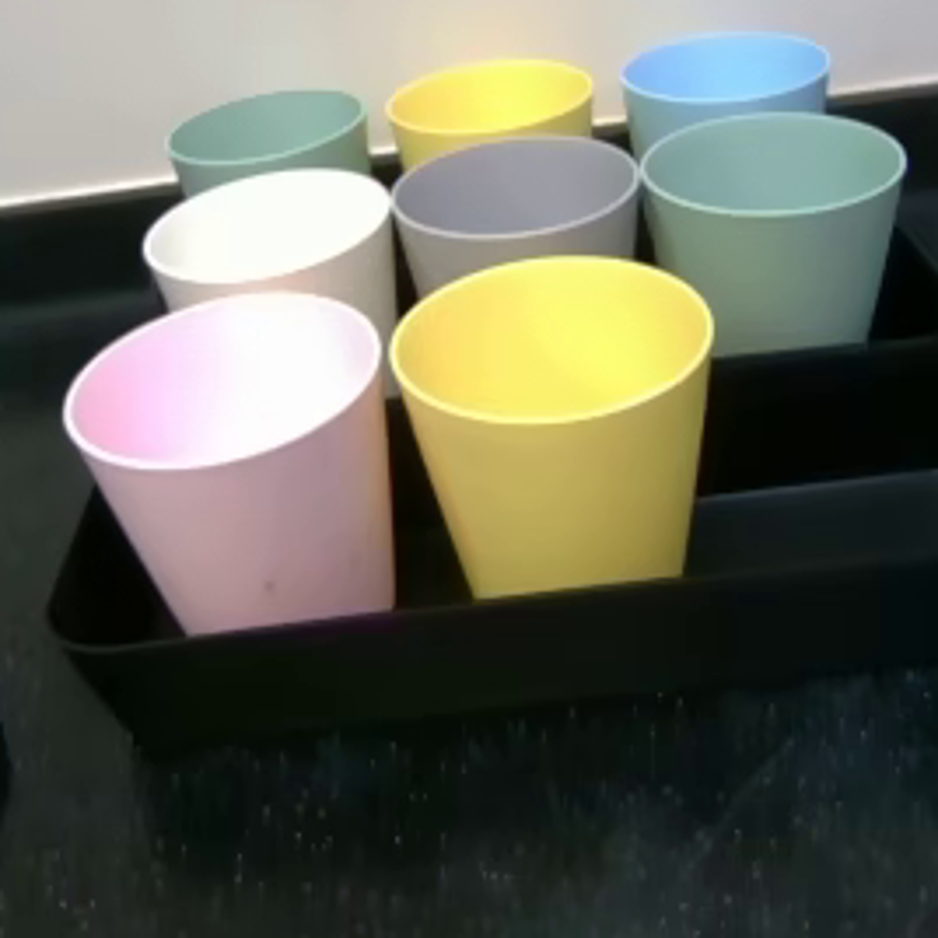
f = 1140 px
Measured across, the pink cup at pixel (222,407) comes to sixty-four millimetres.
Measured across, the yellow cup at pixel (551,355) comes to sixty-three millimetres.
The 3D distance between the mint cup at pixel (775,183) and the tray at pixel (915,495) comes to one hundred six millimetres.
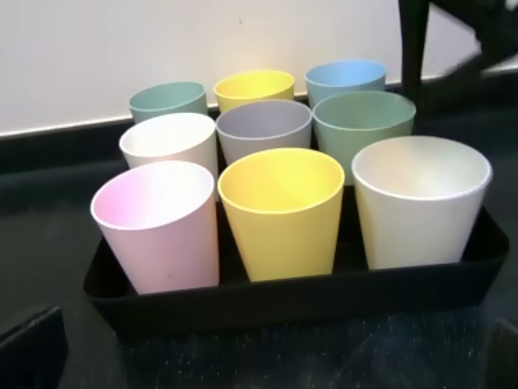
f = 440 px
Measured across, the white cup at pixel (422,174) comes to sixty-six millimetres.
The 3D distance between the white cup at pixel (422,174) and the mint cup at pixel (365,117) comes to ninety-three millimetres.
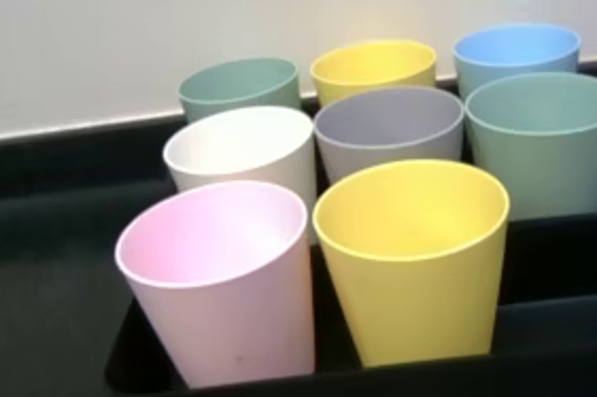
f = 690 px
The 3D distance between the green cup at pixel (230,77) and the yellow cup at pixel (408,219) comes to one hundred eighty-seven millimetres.
